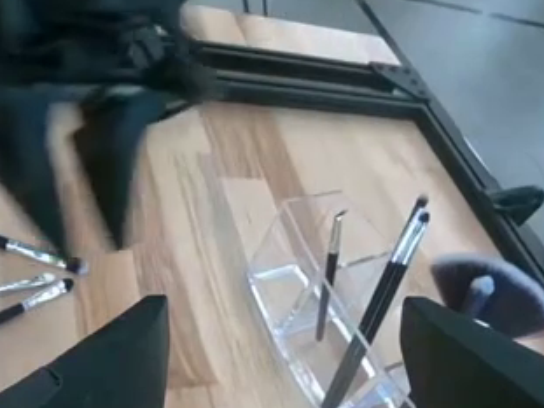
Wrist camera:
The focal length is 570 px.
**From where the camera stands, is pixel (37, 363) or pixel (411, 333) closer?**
It looks like pixel (411, 333) is nearer.

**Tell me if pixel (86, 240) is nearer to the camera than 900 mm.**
Yes.

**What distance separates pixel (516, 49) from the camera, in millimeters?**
3330 mm or so.

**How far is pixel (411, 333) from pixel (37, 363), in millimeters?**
Somewhere around 279 mm.

